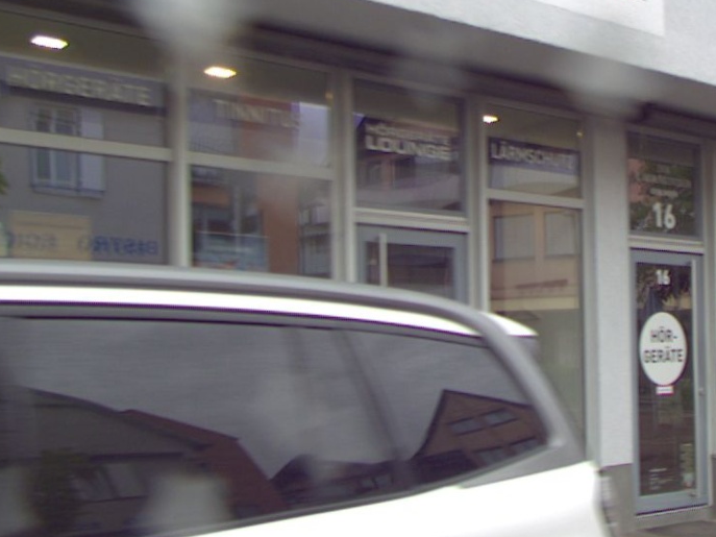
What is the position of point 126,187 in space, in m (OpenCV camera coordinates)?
(-2.26, -0.76, 10.47)

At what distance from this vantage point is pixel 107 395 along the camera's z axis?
6.98 ft

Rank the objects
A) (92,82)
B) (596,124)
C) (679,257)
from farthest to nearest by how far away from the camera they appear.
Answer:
(679,257) > (596,124) > (92,82)

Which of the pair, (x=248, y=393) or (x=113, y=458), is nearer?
(x=248, y=393)

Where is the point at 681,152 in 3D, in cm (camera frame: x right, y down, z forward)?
(321, -109, 1011)

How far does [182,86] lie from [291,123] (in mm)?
762

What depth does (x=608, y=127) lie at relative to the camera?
8259 mm

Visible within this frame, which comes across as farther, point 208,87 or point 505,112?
point 505,112

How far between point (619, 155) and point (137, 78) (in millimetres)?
4042

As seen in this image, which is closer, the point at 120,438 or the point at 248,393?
the point at 248,393

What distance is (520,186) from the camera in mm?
7724

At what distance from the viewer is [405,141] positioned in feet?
23.7

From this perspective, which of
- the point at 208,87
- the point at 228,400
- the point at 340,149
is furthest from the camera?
the point at 340,149

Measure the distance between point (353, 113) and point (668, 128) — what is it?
3.32 meters

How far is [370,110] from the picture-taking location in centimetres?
836

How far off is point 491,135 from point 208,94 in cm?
340

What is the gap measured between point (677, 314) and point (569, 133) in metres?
1.78

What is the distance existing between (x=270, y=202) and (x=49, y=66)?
4.32 metres

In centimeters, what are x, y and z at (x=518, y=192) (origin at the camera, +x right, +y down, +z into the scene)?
(122, -54, 775)

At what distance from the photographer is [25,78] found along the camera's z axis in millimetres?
5794

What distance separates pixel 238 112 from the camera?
6466 millimetres

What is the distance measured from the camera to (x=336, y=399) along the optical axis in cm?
261

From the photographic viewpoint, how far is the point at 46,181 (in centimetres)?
1007
